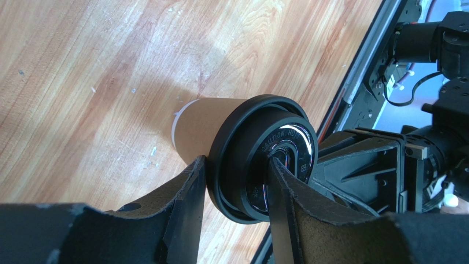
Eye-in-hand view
To center on the cup located at [203, 124], the arm must translate left.
The fingertips would draw level with the cup located at [203, 124] after a forward move of 1.0 inches.
